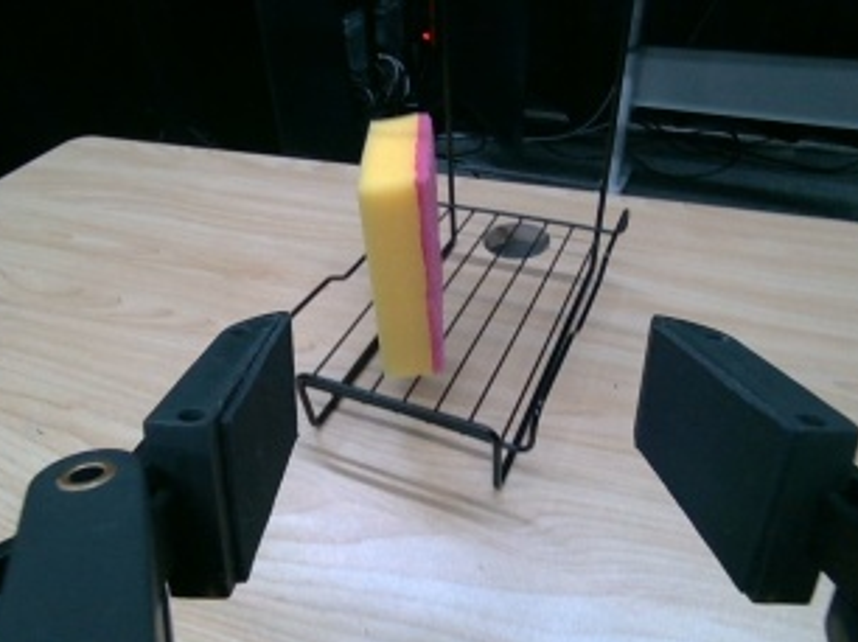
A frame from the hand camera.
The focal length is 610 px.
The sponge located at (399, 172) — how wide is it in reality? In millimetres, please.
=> The sponge located at (399, 172): about 31 millimetres.
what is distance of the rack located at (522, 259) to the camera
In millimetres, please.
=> The depth is 440 millimetres.
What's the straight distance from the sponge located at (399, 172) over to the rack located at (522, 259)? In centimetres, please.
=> Close to 21.2 centimetres.
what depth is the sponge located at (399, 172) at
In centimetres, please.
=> Looks like 24.6 centimetres.
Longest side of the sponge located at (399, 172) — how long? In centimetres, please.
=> Roughly 12.2 centimetres at its longest.
